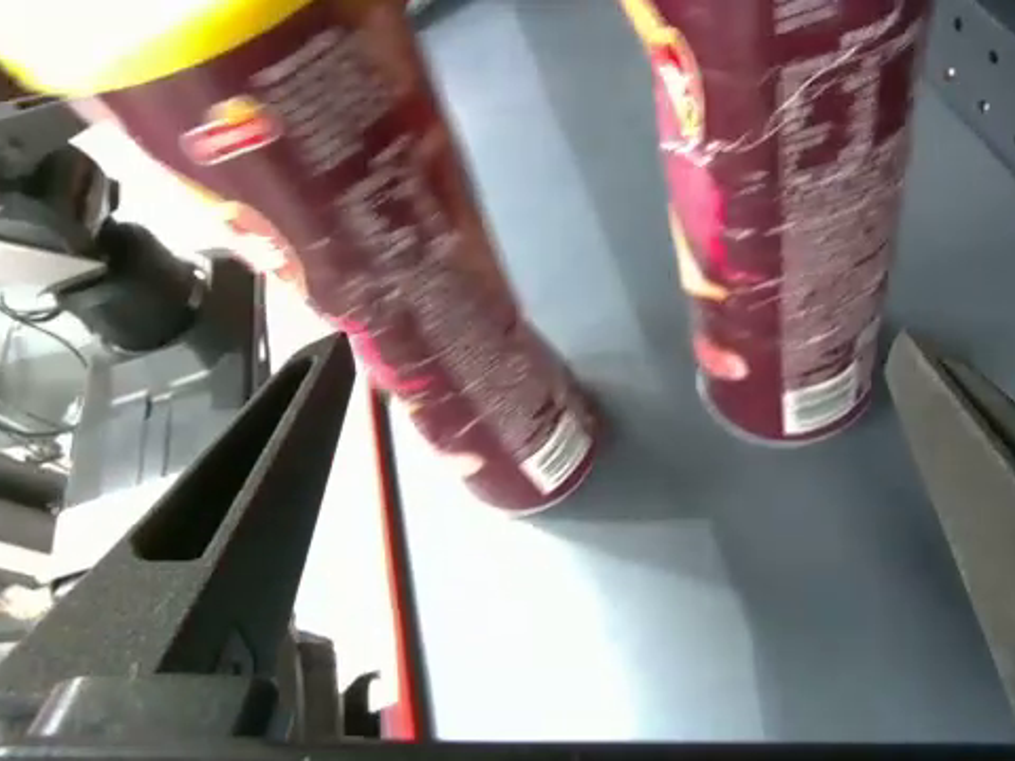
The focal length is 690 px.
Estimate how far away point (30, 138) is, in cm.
36.4
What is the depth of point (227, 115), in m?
0.113
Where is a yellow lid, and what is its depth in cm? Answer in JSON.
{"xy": [75, 45], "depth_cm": 10.8}
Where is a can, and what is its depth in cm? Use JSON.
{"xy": [267, 94], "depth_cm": 11.2}
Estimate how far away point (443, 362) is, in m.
0.179
